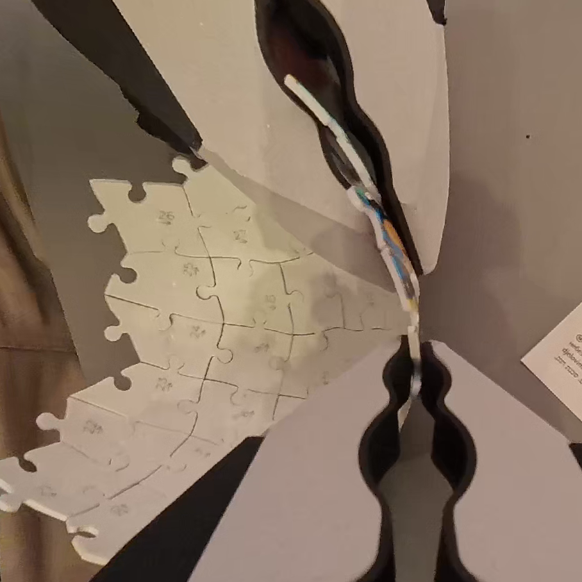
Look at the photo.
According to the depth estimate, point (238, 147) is 13.0cm from the camera.
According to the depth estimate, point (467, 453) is 8.5cm from the camera.
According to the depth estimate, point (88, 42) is 13.2cm from the camera.
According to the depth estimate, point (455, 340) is 17.9cm from the camera.
